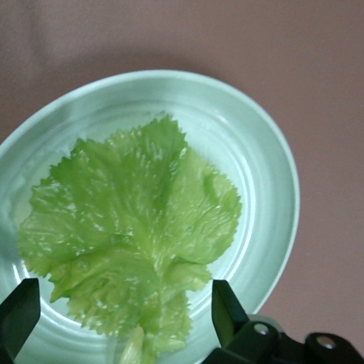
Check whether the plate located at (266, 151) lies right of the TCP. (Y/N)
Y

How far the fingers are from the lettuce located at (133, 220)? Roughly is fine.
The Euclidean distance from the gripper fingertips to the lettuce located at (133, 220) is 5 cm.

